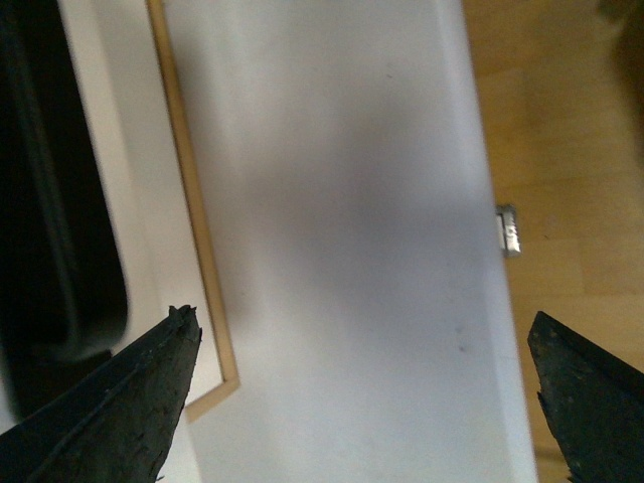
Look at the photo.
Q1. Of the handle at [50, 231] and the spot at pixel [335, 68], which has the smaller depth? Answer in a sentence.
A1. I'd say the handle at [50, 231].

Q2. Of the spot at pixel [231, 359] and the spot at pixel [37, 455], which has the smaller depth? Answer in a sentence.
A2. I'd say the spot at pixel [37, 455].

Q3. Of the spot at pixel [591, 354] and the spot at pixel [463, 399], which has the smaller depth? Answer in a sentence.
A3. I'd say the spot at pixel [591, 354].

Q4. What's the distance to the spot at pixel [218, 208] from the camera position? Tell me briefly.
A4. Around 28.1 cm.

